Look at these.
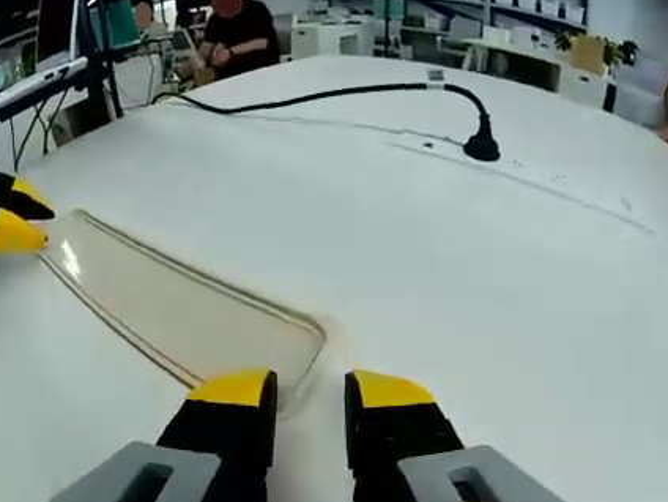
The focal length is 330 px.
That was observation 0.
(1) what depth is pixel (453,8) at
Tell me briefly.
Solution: About 3325 mm from the camera.
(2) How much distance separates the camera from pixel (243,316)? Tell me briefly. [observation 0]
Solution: 153 mm from the camera.
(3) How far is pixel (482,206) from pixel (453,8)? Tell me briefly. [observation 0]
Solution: Somewhere around 4643 mm.
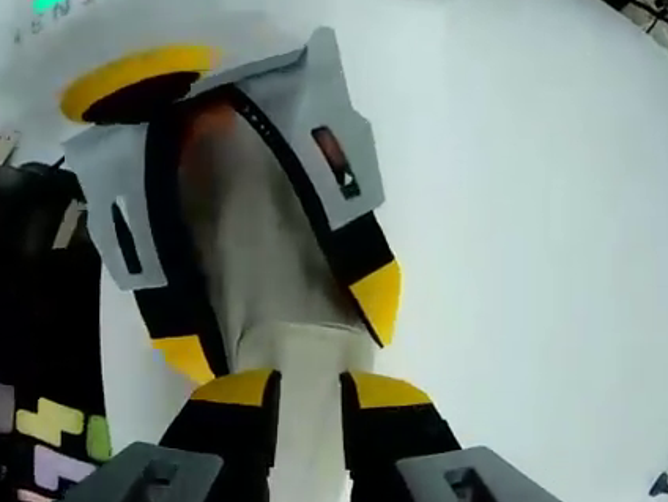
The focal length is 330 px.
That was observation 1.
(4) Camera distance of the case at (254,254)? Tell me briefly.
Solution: Approximately 150 mm.
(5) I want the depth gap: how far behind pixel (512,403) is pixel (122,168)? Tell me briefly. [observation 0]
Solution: Just about 171 mm.
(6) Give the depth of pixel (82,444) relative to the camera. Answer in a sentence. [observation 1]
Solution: The depth is 170 mm.
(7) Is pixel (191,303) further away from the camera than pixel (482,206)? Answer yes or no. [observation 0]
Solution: No
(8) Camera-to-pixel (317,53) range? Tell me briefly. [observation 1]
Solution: Looks like 87 mm.
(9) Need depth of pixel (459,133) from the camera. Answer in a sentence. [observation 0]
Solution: That's 343 mm.
